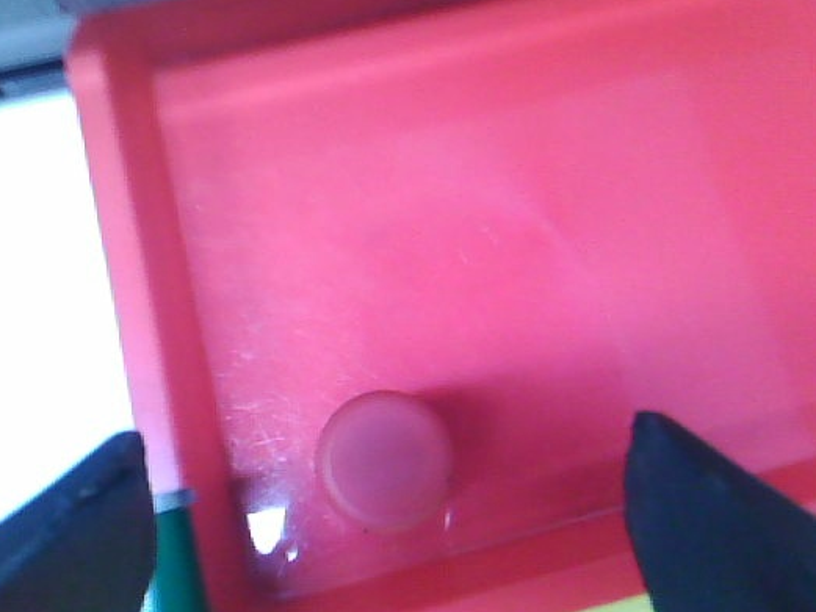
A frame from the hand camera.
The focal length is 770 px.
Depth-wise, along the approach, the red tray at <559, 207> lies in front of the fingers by 21 centimeters.
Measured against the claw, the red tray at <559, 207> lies right.
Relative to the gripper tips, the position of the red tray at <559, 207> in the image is higher.
